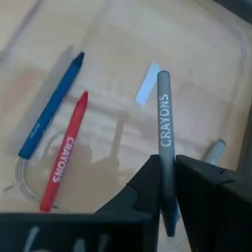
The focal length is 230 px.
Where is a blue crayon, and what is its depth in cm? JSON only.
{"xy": [51, 105], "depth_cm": 16.7}
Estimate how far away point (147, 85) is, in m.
0.198
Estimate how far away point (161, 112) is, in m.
0.113
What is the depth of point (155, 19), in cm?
20.9
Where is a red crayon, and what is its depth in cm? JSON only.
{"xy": [64, 151], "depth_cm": 16.5}
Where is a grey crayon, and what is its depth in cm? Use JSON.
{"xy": [164, 133], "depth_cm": 10.6}
